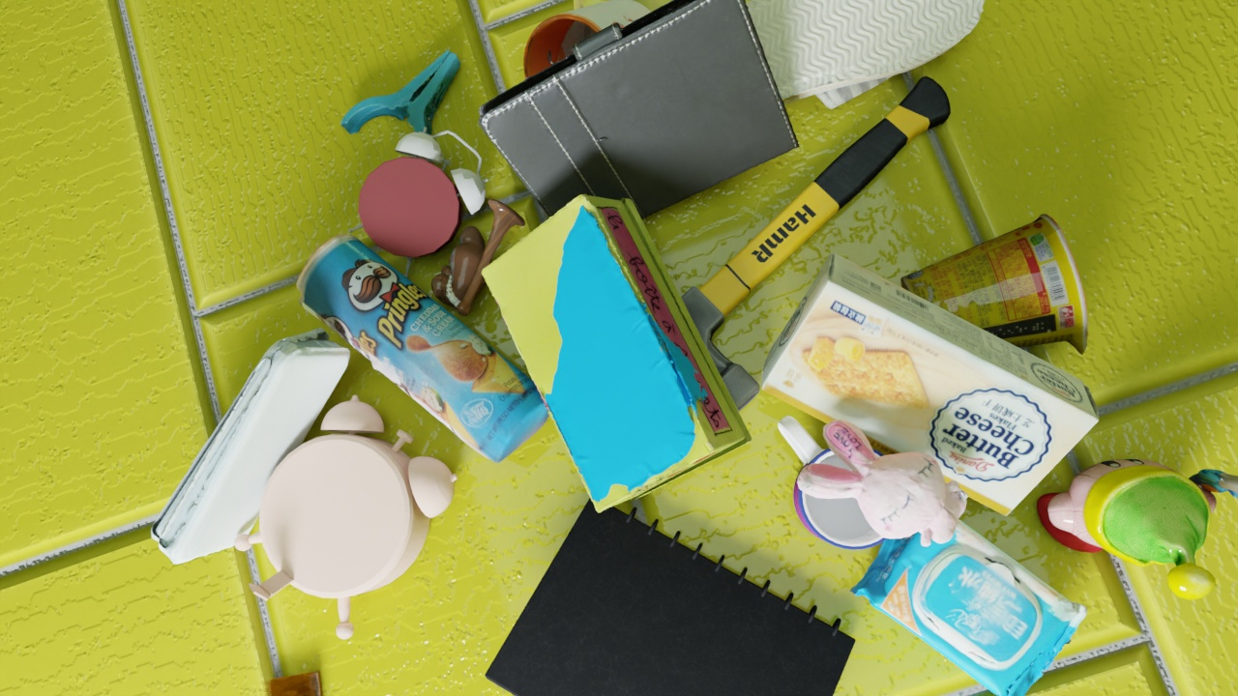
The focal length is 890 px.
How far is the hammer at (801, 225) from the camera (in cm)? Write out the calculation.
Edge pixels: (932, 79), (722, 381)
True size across the line of sight ≈ 30.5 cm
Apparent size = √((932 - 722)² + (381 - 79)²) = 368 px
Depth = focal length × true size / apparent size = 890 × 30.5 / 368 = 73.8 cm
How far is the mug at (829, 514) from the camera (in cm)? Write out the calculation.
Edge pixels: (786, 416), (850, 549)
True size across the line of sight ≈ 11.2 cm
Apparent size = √((850 - 786)² + (549 - 416)²) = 148 px
Depth = focal length × true size / apparent size = 890 × 11.2 / 148 = 67.4 cm
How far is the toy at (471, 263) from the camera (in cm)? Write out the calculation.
Edge pixels: (506, 204), (444, 303)
True size across the line of sight ≈ 10.0 cm
Apparent size = √((506 - 444)² + (303 - 204)²) = 117 px
Depth = focal length × true size / apparent size = 890 × 10.0 / 117 = 76.1 cm
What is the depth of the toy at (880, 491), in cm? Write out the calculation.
Edge pixels: (809, 463), (951, 538)
True size across the line of sight ≈ 11.0 cm
Apparent size = √((951 - 809)² + (538 - 463)²) = 161 px
Depth = focal length × true size / apparent size = 890 × 11.0 / 161 = 60.8 cm
